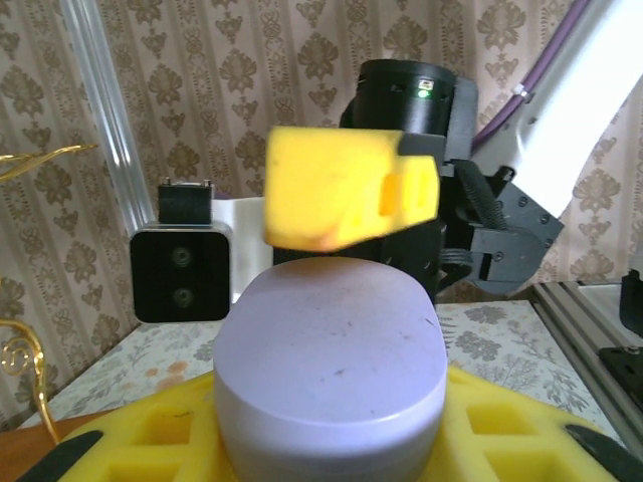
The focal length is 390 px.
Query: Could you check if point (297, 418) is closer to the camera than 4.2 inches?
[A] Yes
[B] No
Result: A
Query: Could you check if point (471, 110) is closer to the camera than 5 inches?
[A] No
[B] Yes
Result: A
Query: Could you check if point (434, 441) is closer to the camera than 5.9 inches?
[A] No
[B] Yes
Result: B
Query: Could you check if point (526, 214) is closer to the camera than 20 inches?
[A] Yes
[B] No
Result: A
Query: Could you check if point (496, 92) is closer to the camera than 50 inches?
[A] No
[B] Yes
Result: B
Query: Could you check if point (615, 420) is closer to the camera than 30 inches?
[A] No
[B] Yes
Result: B
